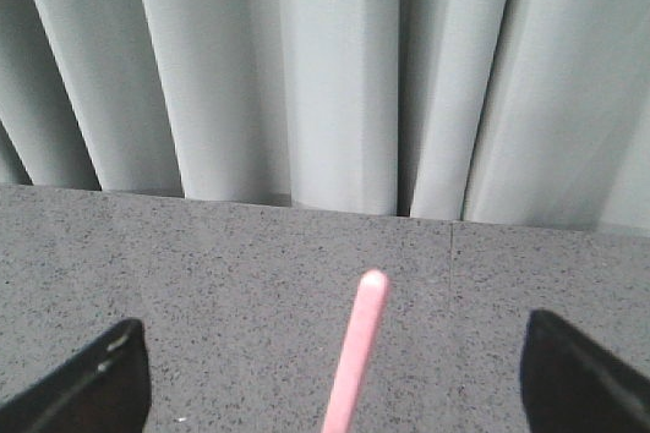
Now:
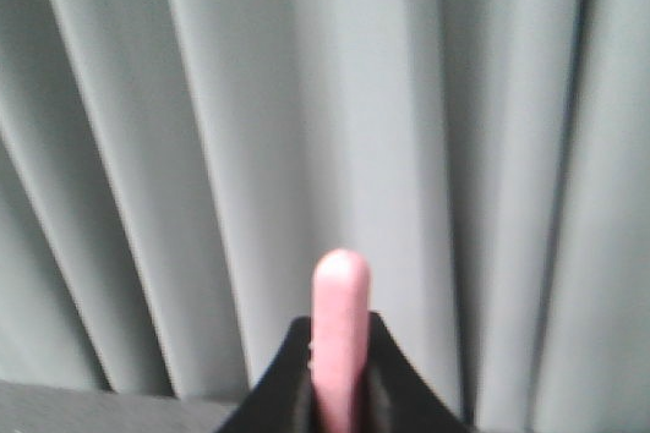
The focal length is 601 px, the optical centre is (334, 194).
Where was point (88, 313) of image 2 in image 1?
out of view
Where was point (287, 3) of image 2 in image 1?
out of view
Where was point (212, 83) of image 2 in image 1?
out of view
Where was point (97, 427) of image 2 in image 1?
[14, 215]
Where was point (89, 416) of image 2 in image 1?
[6, 205]
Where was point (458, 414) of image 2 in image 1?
[392, 203]
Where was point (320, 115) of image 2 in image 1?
out of view
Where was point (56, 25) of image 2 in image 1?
out of view
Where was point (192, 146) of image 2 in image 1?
out of view
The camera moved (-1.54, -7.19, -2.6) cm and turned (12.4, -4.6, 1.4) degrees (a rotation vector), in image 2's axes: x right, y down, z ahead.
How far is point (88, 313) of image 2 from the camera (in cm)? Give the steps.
Same point in image 1: out of view, so can't triangulate
Estimated depth ≈ 55.1 cm
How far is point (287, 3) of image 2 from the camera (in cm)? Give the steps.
Same point in image 1: out of view, so can't triangulate
Estimated depth ≈ 39.2 cm
